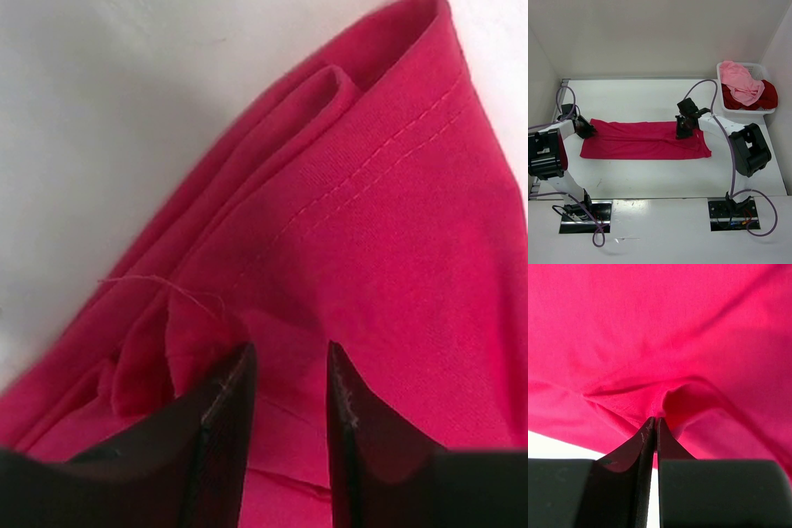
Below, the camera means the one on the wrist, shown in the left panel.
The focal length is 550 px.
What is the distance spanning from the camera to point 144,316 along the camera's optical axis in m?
0.133

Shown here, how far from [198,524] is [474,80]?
12.9 centimetres

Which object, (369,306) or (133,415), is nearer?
(133,415)

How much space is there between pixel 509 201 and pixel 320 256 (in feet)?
0.195

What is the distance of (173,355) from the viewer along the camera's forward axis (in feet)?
0.438

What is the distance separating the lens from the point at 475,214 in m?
0.154

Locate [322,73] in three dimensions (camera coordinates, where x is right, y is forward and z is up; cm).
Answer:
(1.3, 12.5, 4.3)

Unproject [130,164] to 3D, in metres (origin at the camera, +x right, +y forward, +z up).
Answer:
(-0.029, 0.123, 0.022)

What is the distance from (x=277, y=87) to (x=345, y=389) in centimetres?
6.8

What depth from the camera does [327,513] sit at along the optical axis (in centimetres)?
18.5

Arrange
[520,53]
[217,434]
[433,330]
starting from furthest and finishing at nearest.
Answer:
1. [433,330]
2. [520,53]
3. [217,434]

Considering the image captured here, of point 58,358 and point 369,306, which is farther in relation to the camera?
point 369,306

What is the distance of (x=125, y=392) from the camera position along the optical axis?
0.132m

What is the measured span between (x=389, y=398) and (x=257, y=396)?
0.047 metres

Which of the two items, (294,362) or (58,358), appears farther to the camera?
(294,362)

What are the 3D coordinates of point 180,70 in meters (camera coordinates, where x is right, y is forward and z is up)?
(-0.017, 0.118, 0.040)

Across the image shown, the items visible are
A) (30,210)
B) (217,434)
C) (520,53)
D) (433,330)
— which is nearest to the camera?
(217,434)

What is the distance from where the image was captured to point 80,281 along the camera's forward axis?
0.130m

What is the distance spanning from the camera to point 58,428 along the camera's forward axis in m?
0.134

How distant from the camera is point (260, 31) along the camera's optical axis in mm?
120

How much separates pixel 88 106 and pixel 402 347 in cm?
11.0

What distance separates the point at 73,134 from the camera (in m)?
0.116

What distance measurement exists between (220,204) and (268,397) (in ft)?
0.192
